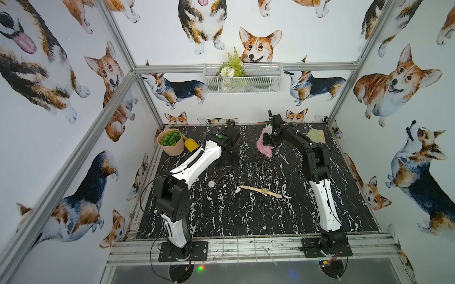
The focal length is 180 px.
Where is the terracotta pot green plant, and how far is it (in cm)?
(171, 141), 96.6 cm
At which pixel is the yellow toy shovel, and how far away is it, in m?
(191, 145), 1.118 m
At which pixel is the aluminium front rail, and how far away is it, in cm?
(134, 251), 76.1 cm
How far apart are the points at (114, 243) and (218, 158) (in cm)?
63.6
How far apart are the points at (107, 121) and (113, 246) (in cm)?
54.3
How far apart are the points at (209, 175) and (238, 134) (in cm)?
38.0
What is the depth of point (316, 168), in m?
0.67
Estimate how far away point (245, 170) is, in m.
1.01
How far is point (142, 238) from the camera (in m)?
0.79
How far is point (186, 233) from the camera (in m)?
0.63
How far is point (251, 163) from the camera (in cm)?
103.9
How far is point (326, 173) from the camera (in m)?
0.67
